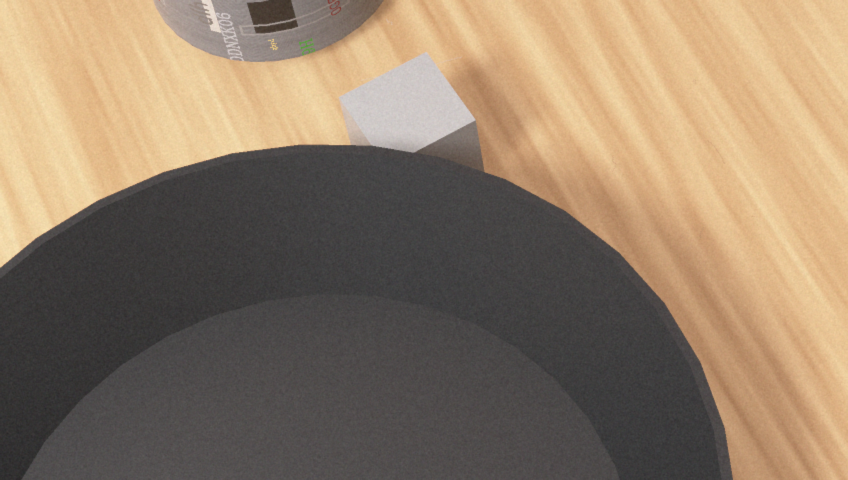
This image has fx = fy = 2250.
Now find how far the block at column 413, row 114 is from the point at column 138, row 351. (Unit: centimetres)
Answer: roughly 11 centimetres
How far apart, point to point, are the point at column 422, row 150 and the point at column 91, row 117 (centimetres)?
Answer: It comes to 12 centimetres.
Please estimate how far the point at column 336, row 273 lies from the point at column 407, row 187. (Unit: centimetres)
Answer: Close to 4 centimetres.
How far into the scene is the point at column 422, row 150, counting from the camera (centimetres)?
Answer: 68 centimetres from the camera.
